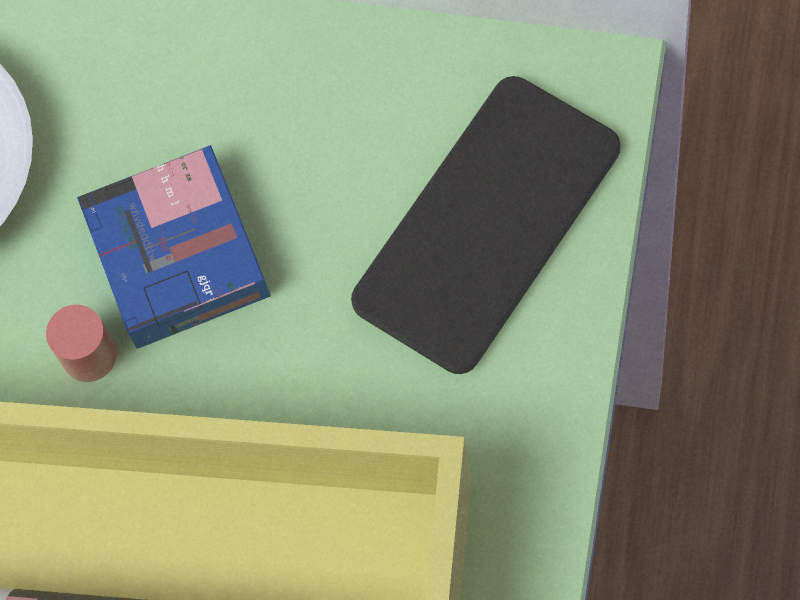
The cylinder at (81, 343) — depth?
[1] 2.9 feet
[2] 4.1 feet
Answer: 2
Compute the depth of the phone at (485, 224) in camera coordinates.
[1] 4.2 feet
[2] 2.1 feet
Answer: 1
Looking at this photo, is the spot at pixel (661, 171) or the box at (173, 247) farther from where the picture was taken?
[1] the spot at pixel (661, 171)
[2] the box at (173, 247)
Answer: 1
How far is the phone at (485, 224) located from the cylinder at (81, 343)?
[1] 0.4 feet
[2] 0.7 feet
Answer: 2
